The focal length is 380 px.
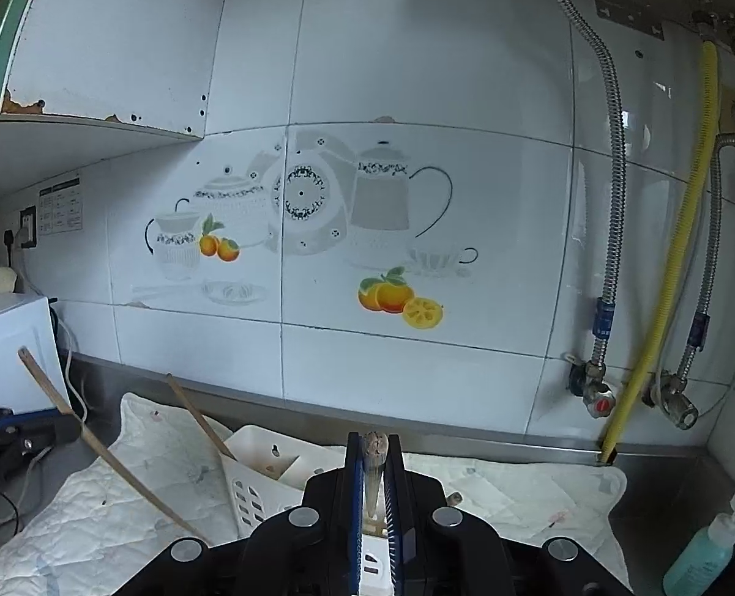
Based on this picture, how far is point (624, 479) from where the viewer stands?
377mm

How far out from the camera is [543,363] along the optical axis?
41.4 cm

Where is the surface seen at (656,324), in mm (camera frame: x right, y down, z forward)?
(331, 18, 338)

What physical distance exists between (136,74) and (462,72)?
0.36m

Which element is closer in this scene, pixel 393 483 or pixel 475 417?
pixel 393 483

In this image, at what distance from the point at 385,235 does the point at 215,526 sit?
0.41 m

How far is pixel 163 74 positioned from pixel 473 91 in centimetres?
35.3

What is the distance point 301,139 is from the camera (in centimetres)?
42.0

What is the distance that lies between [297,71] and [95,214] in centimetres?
40.4

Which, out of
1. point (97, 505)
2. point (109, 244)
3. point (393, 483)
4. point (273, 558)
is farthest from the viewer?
point (109, 244)

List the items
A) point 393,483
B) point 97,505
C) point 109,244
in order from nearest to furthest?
1. point 393,483
2. point 97,505
3. point 109,244

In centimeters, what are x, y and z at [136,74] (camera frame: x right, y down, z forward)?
(-24.3, -25.2, 29.6)

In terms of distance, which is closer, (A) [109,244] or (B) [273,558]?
(B) [273,558]

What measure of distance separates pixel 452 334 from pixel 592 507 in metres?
0.32

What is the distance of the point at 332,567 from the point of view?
0.207 feet

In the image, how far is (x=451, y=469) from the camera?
0.43 m

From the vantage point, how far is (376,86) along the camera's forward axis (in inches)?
15.31

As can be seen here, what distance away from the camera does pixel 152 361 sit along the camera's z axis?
541 mm

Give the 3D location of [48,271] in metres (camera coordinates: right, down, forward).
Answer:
(-0.648, -0.084, 0.566)

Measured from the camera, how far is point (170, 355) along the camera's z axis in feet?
1.74

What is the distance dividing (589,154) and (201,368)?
592 mm

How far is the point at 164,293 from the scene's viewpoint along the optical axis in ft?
1.66

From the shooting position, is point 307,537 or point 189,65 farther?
point 189,65
